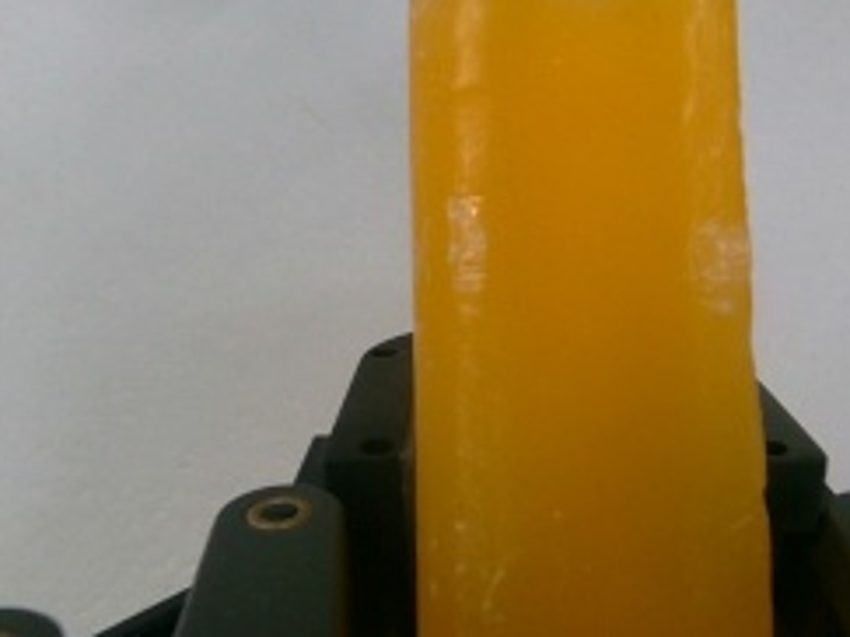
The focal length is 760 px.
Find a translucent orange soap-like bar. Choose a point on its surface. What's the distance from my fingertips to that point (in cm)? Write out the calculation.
Where the fingertips would meet: pixel (527, 384), depth ≈ 10.8 cm
Translucent orange soap-like bar: pixel (592, 593), depth ≈ 7.3 cm
Forward = object depth - fingertip depth = 7.3 - 10.8 = -3.5 cm
Right of the fingertips ≈ 0.5 cm
Down from the fingertips ≈ 2.2 cm
Straight-line distance = sqrt(forward^2 + right^2 + down^2) = sqrt((-3.5)^2 + 0.5^2 + 2.2^2) = 4.2 cm
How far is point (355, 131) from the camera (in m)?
0.17
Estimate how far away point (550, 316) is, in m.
0.07
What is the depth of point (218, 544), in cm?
7.2
